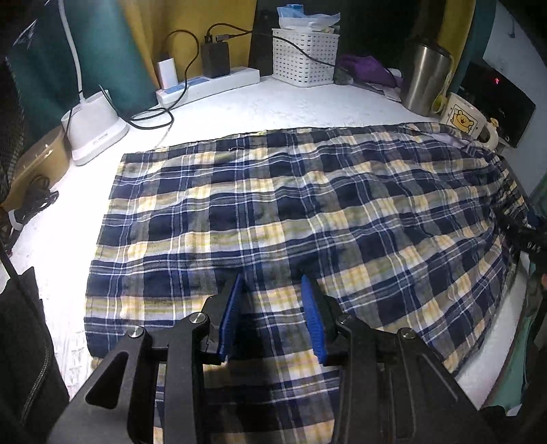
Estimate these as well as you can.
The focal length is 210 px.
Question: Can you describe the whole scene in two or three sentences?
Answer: A navy and cream plaid cloth lies across a white table, with its right end bunched up near another dark gripper. Along the back are a white power strip with plugs and cables, a white basket holding a tissue pack, something purple, a metal tumbler and a mug. Two dark gripper fingers point into the view from the bottom.

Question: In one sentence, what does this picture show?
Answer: A gripper with dark fingers reaches toward a checked cloth spread over a white table, with various items along the table's far edge.

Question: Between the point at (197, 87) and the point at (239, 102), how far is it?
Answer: 8.6 cm

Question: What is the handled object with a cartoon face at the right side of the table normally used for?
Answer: Holding drinks

